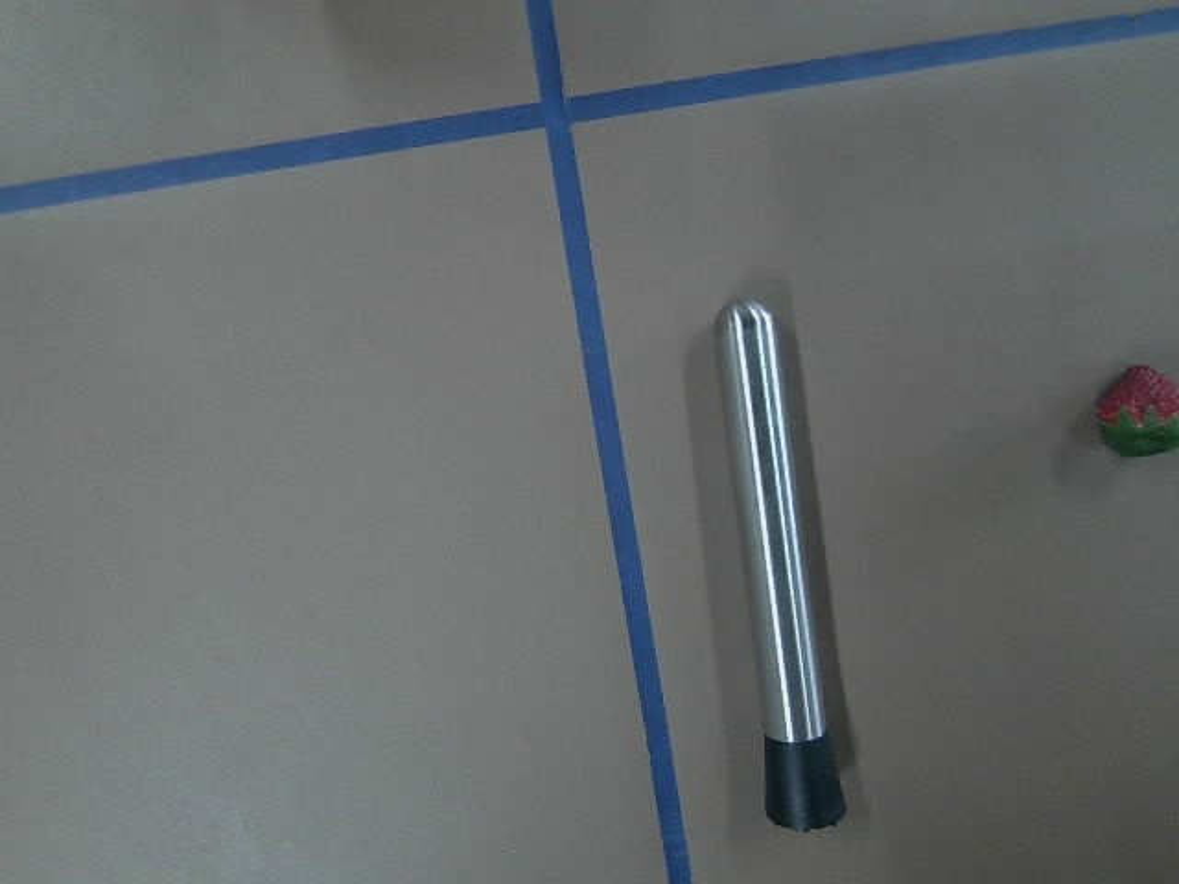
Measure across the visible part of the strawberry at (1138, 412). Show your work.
Real size ≈ 3.7 cm
Edge pixels: (1138, 365), (1138, 455)
Size in the image = 455 - 365 = 90 px
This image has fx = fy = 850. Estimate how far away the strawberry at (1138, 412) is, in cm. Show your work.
Distance from the camera = focal length × real size / size in the image = 850 × 3.7 / 90 = 34.9 cm
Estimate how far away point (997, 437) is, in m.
0.352
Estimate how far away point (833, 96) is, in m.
0.337
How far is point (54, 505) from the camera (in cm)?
33.7
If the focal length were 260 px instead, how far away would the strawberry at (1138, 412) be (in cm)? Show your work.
Distance from the camera = focal length × real size / size in the image = 260 × 3.7 / 90 = 10.7 cm
